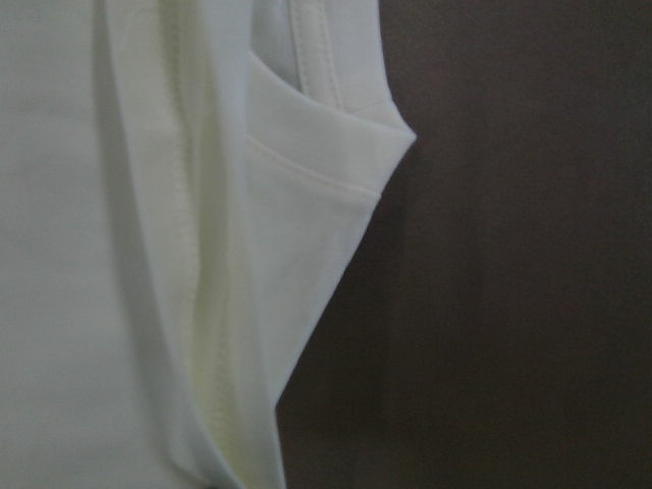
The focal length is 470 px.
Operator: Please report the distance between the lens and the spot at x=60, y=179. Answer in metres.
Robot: 0.132 metres
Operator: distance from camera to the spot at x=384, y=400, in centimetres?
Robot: 15.6 centimetres
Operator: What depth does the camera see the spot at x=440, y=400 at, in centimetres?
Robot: 16.0 centimetres
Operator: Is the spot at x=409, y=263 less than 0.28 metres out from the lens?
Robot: Yep
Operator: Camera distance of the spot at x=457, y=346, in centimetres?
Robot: 16.0 centimetres
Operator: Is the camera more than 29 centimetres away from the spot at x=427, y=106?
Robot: Nope
